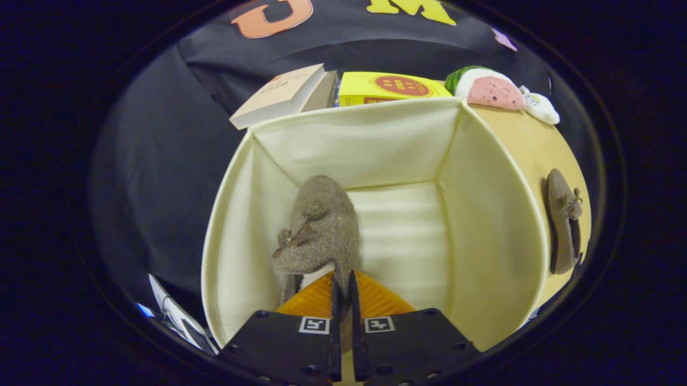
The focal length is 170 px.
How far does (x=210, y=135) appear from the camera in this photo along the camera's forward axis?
51.0cm

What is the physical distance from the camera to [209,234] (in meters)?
0.08

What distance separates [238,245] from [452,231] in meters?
0.23

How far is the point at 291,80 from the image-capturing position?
0.31 metres

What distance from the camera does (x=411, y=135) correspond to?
0.14 metres

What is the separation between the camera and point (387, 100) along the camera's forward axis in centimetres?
28.3

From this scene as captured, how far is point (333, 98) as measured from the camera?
1.021 ft

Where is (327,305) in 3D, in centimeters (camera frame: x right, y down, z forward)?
(-1.3, 7.5, 8.2)

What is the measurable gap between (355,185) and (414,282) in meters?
0.16

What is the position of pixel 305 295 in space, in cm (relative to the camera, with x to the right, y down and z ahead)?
(-2.8, 7.5, 9.3)

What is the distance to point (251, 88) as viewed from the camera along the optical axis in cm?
49.1

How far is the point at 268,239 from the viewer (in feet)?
0.49

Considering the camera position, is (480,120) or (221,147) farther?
(221,147)

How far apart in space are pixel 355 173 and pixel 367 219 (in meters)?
0.07

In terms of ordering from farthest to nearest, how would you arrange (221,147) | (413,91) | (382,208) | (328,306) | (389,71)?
(221,147) > (389,71) > (413,91) > (382,208) > (328,306)

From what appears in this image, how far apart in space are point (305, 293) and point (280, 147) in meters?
0.14

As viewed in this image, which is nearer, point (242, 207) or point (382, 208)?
point (242, 207)
